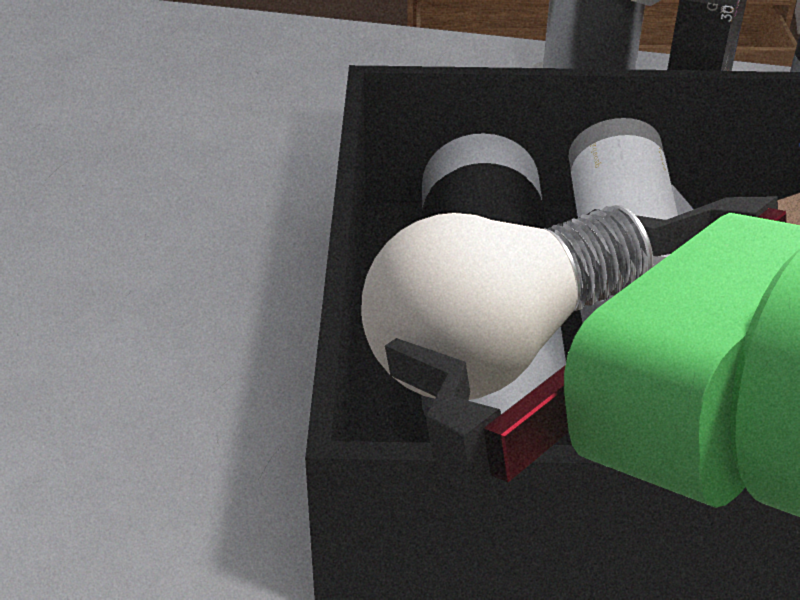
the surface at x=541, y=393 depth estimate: 252 mm
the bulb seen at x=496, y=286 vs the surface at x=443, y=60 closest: the bulb seen at x=496, y=286
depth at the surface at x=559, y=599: 596 mm
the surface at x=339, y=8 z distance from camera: 2972 mm
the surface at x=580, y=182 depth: 701 mm
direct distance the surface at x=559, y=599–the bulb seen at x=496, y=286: 356 mm
